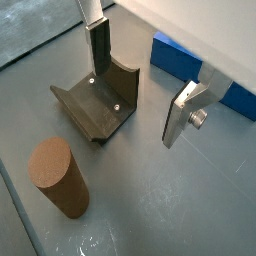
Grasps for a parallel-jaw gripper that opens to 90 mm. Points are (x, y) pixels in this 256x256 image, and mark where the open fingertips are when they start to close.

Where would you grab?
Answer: [[35, 204], [82, 151]]

